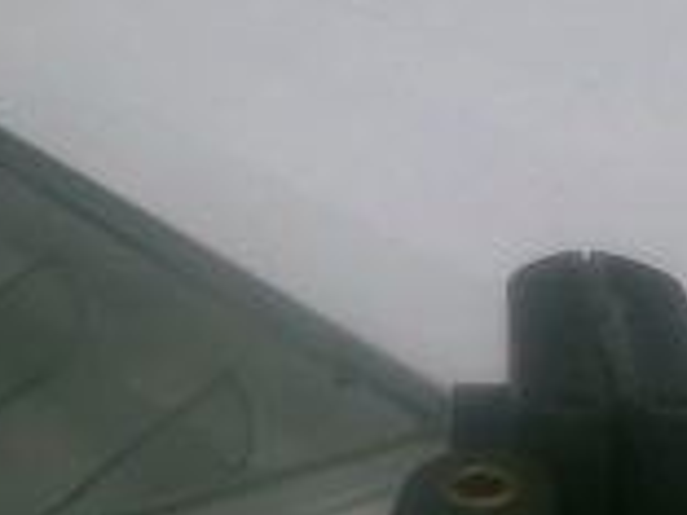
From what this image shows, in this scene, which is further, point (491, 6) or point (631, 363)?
point (491, 6)

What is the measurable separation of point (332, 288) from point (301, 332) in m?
0.02

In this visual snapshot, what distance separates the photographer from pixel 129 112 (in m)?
0.32

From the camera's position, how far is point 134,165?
0.29m

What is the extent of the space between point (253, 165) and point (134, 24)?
114 millimetres

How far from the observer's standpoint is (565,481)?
7.8cm

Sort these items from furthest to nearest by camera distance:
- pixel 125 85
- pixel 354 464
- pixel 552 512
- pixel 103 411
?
pixel 125 85 > pixel 103 411 > pixel 354 464 > pixel 552 512

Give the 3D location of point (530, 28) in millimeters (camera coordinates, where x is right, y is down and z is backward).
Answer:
(63, -76, -316)

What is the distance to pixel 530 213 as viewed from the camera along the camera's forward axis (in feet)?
0.78

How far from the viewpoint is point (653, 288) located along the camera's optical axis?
9.9 centimetres

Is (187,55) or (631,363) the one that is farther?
(187,55)

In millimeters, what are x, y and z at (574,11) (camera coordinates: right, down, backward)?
(79, -83, -320)

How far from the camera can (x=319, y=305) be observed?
0.23 meters

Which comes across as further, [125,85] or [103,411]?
[125,85]

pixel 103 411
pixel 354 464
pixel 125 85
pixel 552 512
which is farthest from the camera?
pixel 125 85

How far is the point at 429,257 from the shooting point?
0.23m

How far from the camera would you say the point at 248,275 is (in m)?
0.24

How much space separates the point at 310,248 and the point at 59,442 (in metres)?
0.07

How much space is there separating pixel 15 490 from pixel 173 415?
3.3 cm

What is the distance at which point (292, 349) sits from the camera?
215 mm

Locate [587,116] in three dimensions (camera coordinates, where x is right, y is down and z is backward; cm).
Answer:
(7.0, -4.0, -26.8)

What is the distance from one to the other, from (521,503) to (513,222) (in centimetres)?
17.2
